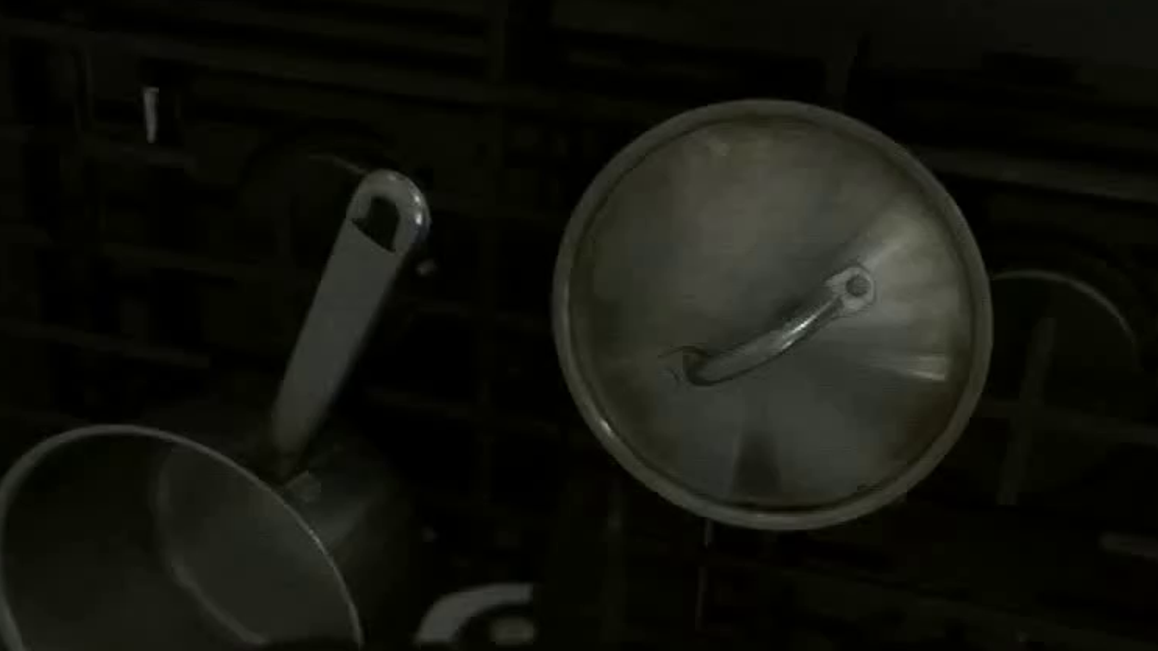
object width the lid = 192 millimeters
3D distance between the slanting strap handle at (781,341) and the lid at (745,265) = 47 millimeters
